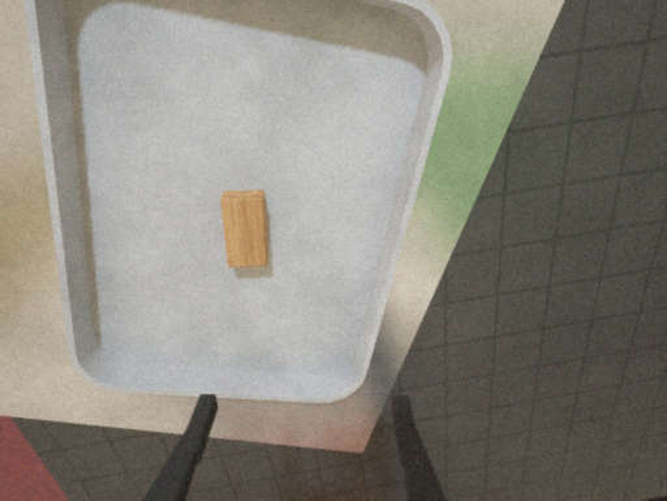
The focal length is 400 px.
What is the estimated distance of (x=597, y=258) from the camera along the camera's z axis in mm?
340

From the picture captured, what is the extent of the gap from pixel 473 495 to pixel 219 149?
1.558 ft

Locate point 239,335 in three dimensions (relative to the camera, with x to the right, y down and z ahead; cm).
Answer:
(-7.9, 7.1, 33.3)

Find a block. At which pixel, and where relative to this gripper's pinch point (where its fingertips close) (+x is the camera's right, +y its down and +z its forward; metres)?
(245, 227), offset (-0.049, -0.072, 0.121)

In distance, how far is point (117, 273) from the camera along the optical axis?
0.30m

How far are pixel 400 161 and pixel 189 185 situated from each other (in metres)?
0.15

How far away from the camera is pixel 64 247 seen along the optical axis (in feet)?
0.84

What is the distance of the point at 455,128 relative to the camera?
278 mm

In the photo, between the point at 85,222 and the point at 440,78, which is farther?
the point at 85,222

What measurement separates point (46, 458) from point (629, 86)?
1.892ft

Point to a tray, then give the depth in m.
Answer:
[205,132], 0.260 m

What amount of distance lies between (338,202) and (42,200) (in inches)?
7.94

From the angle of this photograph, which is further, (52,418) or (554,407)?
(554,407)

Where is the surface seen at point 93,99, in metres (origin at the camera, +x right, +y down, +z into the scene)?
(-0.147, -0.092, 0.245)

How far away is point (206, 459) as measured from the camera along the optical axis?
399 mm

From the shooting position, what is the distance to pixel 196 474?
40.7 centimetres

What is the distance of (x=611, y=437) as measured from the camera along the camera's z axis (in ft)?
1.47

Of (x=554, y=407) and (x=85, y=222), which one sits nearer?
(x=85, y=222)

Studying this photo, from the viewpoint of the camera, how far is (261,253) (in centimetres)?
28.0
